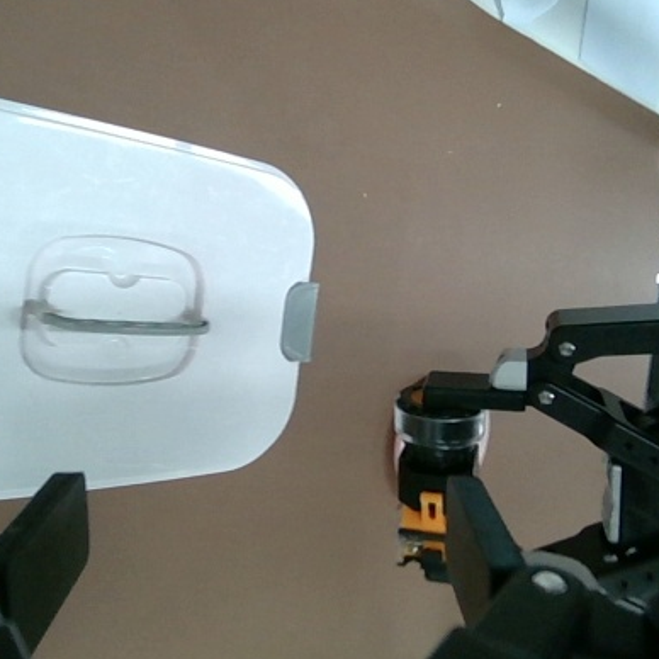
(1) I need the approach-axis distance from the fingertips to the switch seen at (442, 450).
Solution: 5.0 in
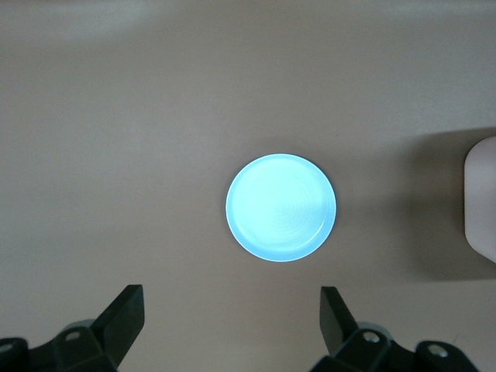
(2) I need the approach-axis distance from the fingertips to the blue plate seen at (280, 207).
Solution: 13.9 in
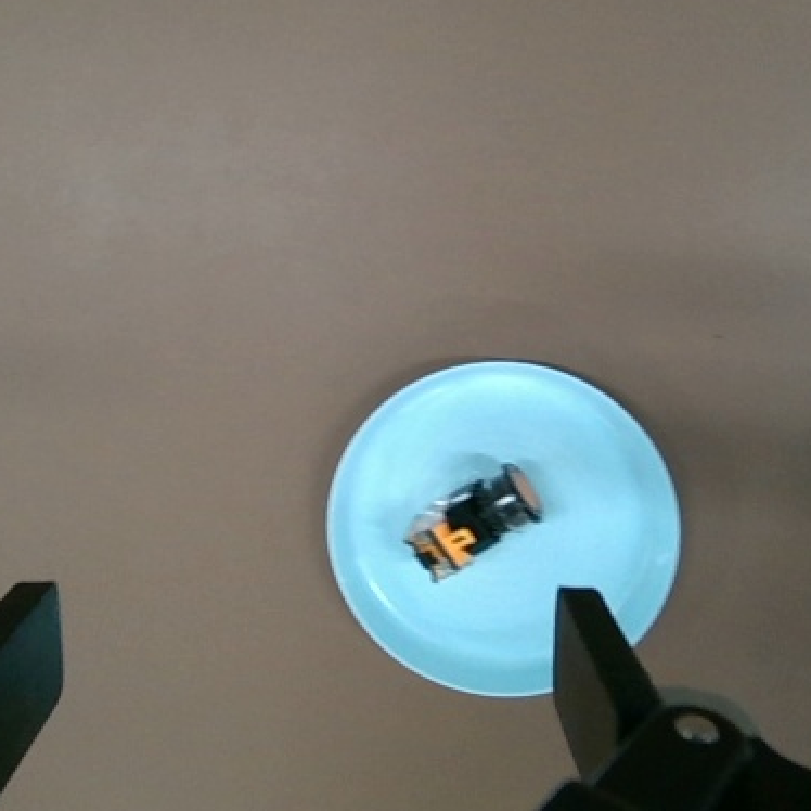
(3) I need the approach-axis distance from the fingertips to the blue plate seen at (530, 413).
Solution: 11.2 in
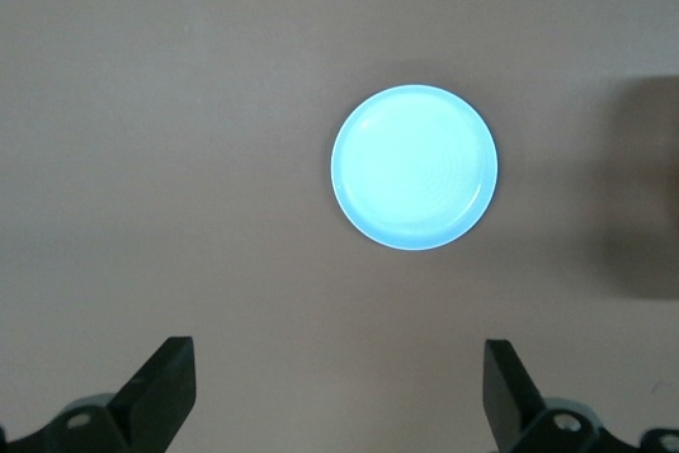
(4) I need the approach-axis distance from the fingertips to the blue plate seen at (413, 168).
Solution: 15.7 in
